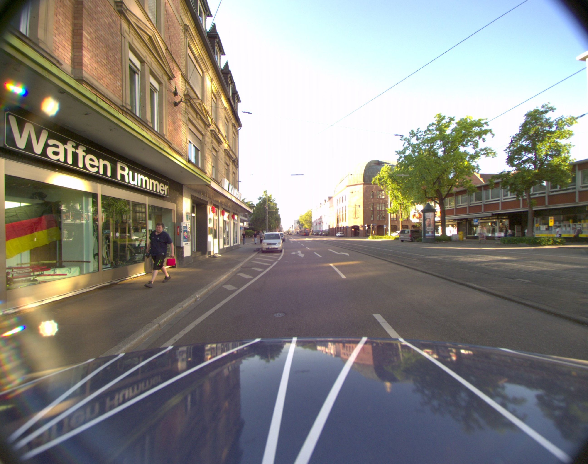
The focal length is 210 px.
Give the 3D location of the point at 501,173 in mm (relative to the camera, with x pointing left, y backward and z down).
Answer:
(-23046, -23008, -6778)

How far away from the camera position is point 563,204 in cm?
2117

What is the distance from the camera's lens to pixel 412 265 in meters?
8.92

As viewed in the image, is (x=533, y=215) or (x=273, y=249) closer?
(x=273, y=249)

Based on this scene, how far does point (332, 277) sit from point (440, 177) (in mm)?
29648

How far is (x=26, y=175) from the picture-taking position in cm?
369

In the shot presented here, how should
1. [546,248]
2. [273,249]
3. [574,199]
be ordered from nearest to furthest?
1. [273,249]
2. [546,248]
3. [574,199]

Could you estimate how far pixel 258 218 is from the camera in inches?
2450

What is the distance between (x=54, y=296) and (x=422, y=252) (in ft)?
55.0

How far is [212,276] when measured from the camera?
7858 millimetres

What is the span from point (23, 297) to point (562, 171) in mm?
33142

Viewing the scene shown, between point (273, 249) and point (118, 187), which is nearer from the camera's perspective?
point (118, 187)

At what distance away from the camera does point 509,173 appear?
22311 millimetres

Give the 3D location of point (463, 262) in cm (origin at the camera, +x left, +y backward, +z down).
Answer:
(-780, -958, 132)

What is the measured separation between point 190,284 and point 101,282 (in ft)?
7.04

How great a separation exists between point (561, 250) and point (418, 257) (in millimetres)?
14255

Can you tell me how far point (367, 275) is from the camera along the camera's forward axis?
7.54 meters

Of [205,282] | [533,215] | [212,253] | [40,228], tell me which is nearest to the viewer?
[40,228]

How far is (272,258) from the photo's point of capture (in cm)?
1354

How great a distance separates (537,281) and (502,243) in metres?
21.1

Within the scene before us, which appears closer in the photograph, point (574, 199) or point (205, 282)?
point (205, 282)

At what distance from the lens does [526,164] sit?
71.7ft

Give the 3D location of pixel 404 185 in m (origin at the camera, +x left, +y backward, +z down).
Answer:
(-17.36, -32.73, -7.77)
